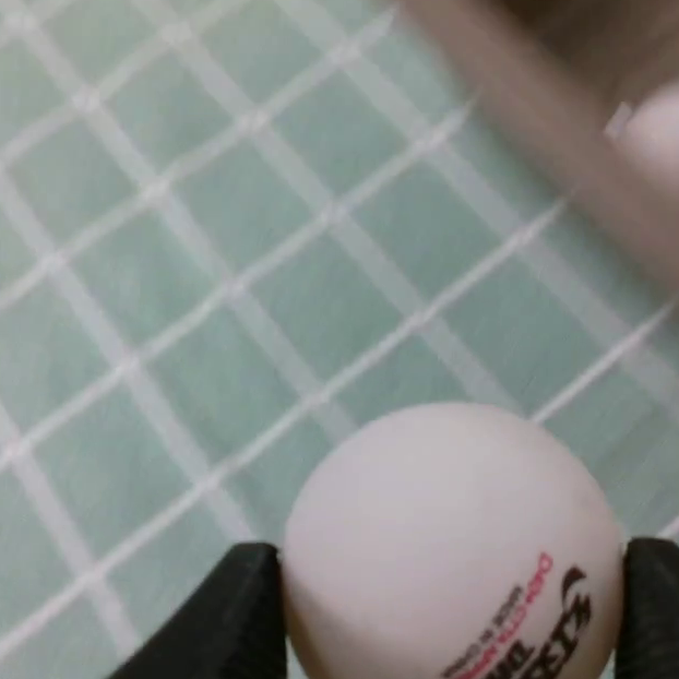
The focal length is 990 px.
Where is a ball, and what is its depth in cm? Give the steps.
Position in the image: (452, 552)
Endpoints: (282, 569), (621, 569)
Span in the image = 621 − 282 = 339 px
Actual span ≈ 3.8 cm
Distance from the camera = focal length × actual span ÷ span in the image = 990 × 3.8 ÷ 339 = 11.1 cm
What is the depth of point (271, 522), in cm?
26.3
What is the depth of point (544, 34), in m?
0.290
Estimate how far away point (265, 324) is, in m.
0.283
